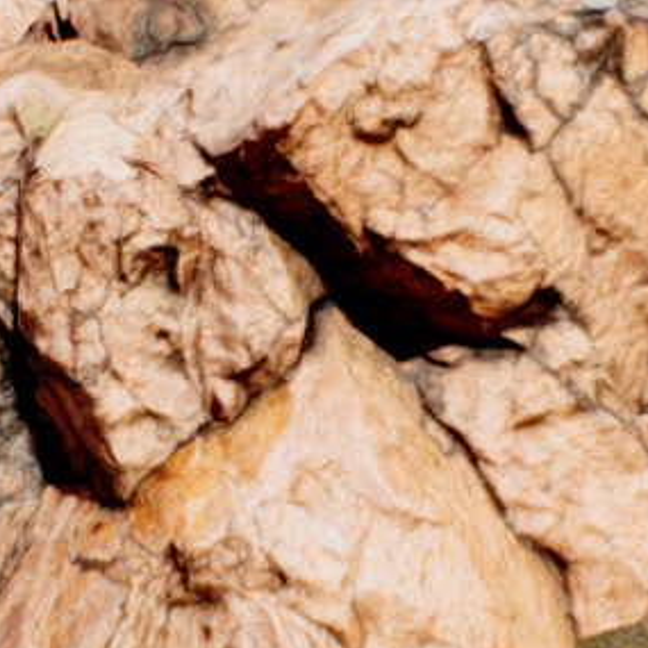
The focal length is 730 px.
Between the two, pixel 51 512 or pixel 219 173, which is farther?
pixel 51 512

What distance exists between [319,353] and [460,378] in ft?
12.8

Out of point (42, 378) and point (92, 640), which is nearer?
point (92, 640)

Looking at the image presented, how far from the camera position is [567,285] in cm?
2125

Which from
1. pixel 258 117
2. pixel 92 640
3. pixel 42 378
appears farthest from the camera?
pixel 42 378

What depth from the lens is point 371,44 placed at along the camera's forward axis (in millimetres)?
19109

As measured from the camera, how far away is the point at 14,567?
22049 millimetres

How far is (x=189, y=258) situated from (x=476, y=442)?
9.26 meters

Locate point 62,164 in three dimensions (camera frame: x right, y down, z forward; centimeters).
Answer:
(-807, -493, 2112)

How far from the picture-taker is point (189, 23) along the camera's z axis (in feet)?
91.2

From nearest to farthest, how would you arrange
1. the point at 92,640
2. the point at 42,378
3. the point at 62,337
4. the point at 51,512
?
1. the point at 92,640
2. the point at 62,337
3. the point at 42,378
4. the point at 51,512

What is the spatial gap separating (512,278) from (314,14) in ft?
41.6

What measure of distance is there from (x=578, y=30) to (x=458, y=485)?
506 inches

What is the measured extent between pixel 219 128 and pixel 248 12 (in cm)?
823

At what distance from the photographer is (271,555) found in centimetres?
1729

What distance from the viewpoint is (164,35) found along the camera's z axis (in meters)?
27.8

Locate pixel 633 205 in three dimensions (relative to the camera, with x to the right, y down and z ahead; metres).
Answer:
(8.48, -3.44, 22.35)

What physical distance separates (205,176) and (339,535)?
10704mm

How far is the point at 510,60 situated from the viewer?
814 inches

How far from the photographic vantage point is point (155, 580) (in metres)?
18.1

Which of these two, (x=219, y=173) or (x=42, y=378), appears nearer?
(x=219, y=173)

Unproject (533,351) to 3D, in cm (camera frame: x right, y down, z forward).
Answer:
(546, 66, 2122)

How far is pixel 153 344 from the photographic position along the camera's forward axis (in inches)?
790
